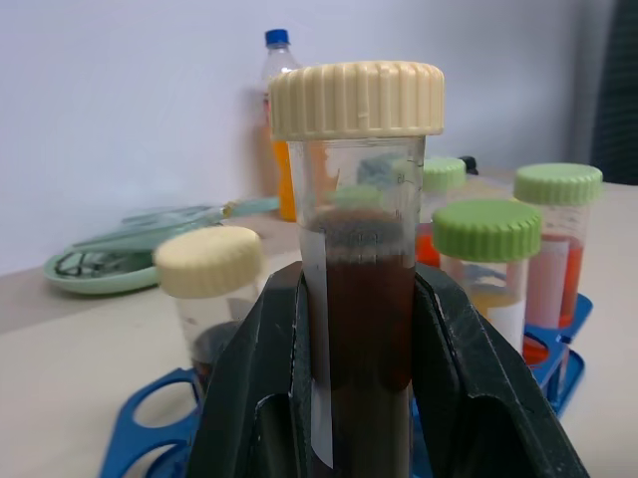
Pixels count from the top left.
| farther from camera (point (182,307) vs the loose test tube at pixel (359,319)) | point (182,307) |
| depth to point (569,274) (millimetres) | 184 |
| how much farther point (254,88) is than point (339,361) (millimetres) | 505 |
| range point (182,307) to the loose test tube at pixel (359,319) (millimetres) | 76 |
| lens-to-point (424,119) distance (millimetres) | 69 |
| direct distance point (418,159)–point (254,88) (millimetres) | 563 |
